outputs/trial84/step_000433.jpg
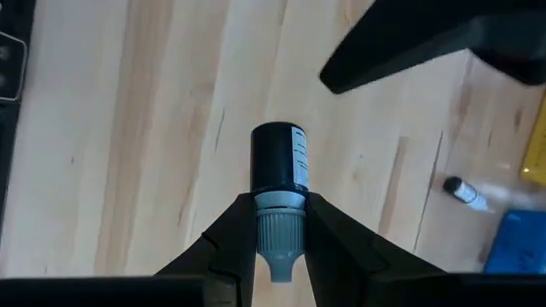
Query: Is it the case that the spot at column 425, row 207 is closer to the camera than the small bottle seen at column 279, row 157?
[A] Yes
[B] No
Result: [B] No
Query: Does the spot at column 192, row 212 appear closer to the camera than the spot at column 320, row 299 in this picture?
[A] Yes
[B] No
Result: [B] No
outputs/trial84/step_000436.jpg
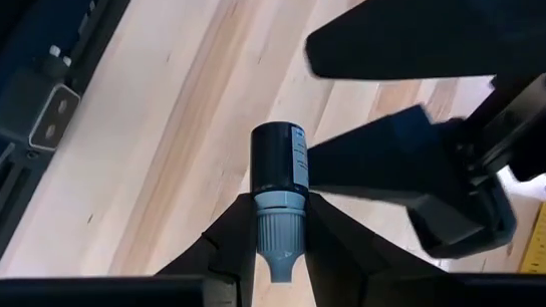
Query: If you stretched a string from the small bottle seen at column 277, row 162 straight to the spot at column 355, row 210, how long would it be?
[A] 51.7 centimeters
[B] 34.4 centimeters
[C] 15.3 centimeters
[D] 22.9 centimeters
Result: [D] 22.9 centimeters
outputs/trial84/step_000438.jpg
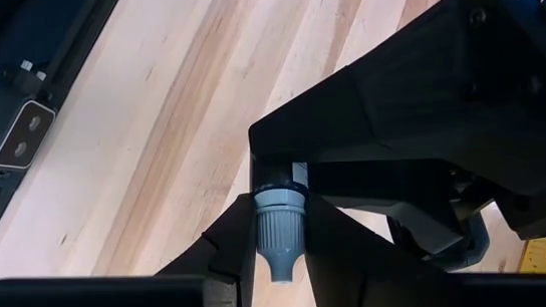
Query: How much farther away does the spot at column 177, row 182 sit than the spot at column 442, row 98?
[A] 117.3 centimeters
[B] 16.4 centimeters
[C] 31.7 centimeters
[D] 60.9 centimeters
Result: [B] 16.4 centimeters
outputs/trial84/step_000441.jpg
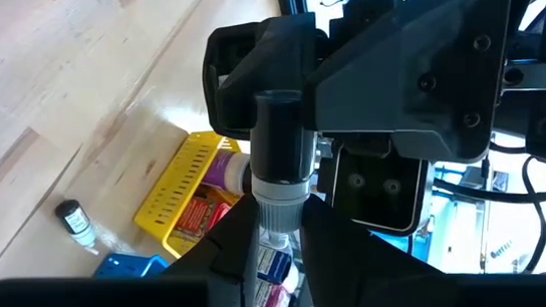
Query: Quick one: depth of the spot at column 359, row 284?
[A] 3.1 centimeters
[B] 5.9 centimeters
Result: [B] 5.9 centimeters
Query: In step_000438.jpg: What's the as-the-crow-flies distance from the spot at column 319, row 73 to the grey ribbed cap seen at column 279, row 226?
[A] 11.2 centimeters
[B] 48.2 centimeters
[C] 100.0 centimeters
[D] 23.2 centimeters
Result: [D] 23.2 centimeters
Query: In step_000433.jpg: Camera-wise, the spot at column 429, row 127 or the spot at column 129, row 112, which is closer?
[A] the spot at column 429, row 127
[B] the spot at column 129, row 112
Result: [B] the spot at column 129, row 112
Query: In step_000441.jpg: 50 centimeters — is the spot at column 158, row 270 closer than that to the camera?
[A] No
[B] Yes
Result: [B] Yes
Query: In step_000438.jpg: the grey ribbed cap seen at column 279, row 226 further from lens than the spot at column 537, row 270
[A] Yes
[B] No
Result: [B] No
